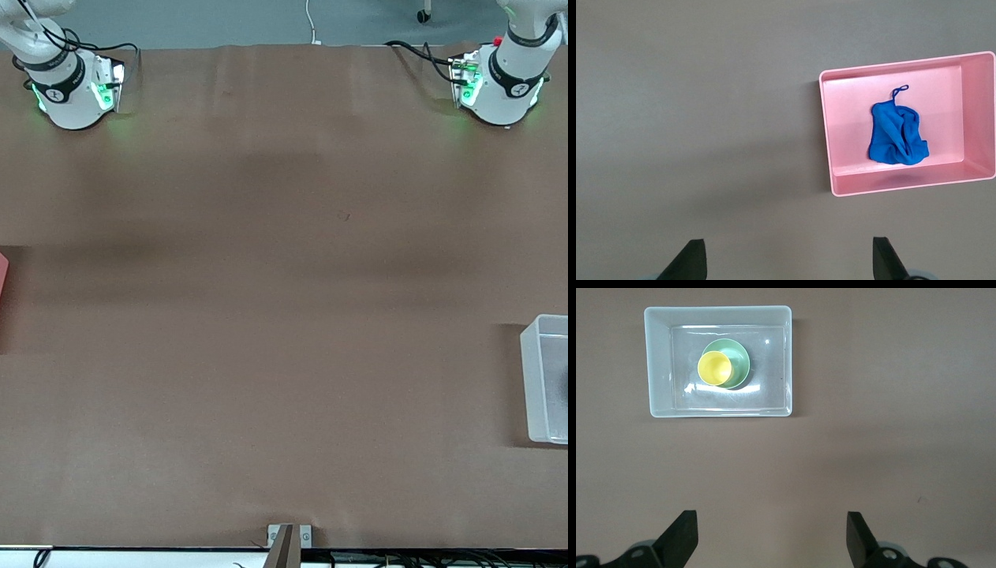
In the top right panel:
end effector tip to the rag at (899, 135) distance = 447 mm
